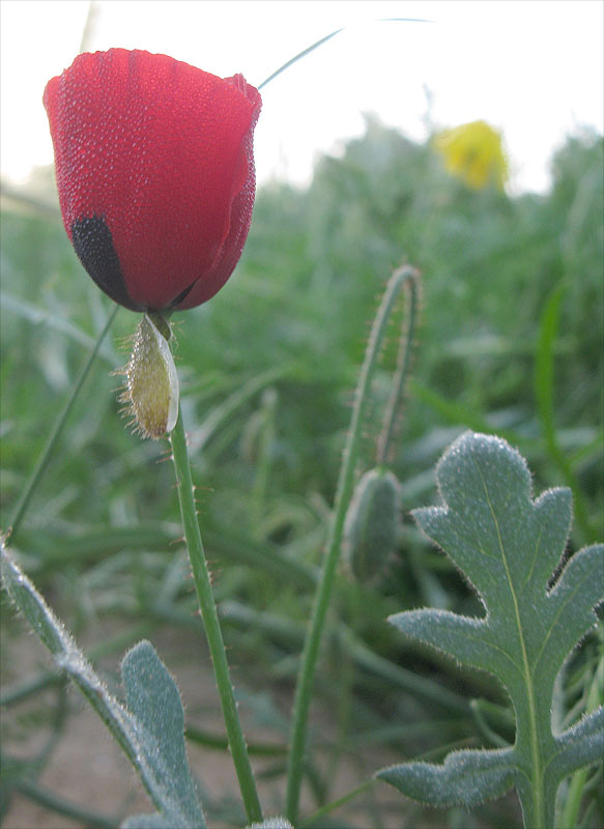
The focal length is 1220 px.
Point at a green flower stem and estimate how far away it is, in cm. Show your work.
Position in the image: (336, 544)
Edge pixels: (290, 822), (398, 270)
Span in the image = √((398 − 290)² + (822 − 270)²) = 562 px
True span ≈ 9.5 cm
Depth = focal length × true span / span in the image = 1220 × 9.5 / 562 = 20.6 cm
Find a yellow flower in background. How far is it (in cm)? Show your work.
Position in the image: (473, 154)
Edge pixels: (442, 132), (507, 178)
Span in the image = √((507 − 442)² + (178 − 132)²) = 80 px
True span ≈ 4.0 cm
Depth = focal length × true span / span in the image = 1220 × 4.0 / 80 = 61.0 cm
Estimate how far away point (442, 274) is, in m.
0.498
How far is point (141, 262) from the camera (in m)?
0.163
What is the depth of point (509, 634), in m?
0.183
